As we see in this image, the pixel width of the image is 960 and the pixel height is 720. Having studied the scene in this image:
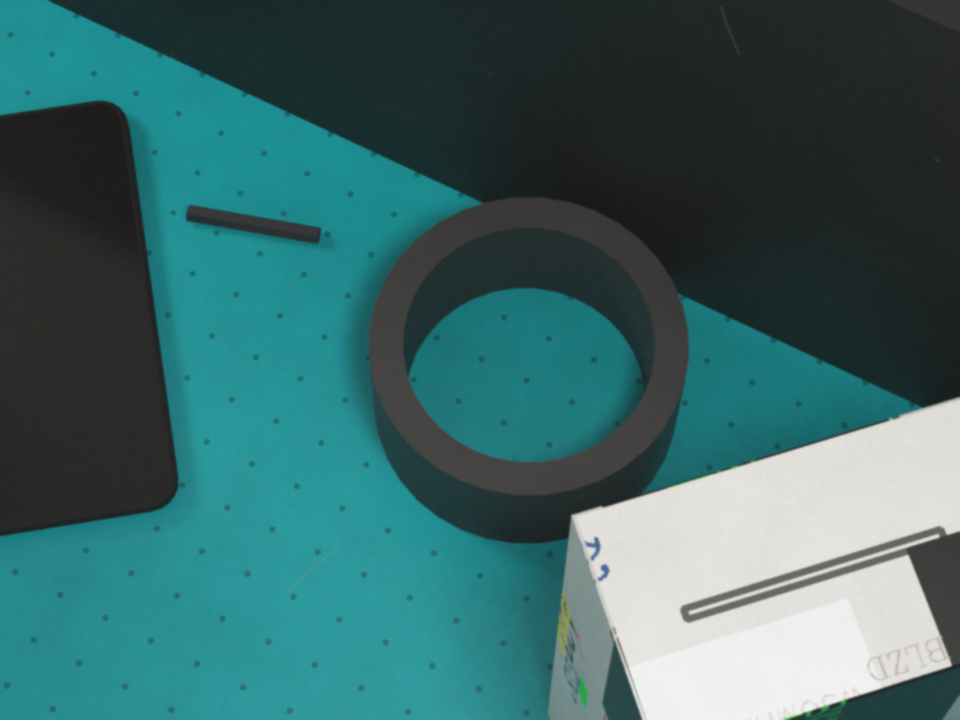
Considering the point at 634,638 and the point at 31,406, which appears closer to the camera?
the point at 634,638

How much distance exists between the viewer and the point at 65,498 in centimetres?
83.6

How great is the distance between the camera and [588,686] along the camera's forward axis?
703 millimetres

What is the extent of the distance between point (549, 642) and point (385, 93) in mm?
178

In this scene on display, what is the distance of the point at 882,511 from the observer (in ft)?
2.095

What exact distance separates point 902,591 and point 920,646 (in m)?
0.014

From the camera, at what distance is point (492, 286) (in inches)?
34.08

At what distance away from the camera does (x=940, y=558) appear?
63.4 cm

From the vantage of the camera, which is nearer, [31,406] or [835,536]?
[835,536]

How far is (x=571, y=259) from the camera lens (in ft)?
2.763

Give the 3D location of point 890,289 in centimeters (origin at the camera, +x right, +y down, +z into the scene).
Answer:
(12.1, -2.1, 79.3)

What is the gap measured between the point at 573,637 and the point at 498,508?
0.112m

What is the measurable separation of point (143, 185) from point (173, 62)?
46 mm

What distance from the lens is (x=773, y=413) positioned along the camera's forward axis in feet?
2.808

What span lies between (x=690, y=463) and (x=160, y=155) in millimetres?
202

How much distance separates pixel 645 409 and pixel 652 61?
0.383ft

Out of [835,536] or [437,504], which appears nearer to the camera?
[835,536]

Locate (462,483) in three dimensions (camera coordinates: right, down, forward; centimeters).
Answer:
(-0.5, 3.7, 79.8)

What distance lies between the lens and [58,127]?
2.893 ft

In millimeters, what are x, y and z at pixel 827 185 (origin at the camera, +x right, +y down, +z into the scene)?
(97, -49, 754)

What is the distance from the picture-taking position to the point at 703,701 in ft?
2.040
